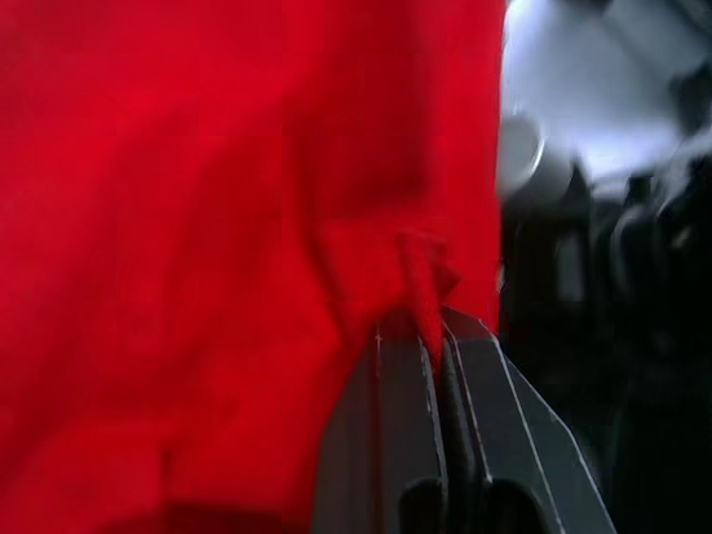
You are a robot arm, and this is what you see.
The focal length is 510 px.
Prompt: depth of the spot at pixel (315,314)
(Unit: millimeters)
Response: 99 millimeters

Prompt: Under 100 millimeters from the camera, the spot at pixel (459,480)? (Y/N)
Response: Y

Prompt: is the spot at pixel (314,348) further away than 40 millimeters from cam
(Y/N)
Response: Y

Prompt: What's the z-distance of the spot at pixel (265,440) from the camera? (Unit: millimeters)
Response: 89 millimeters

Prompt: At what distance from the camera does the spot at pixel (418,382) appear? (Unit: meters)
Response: 0.069 meters

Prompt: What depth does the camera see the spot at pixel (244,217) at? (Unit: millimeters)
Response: 106 millimeters

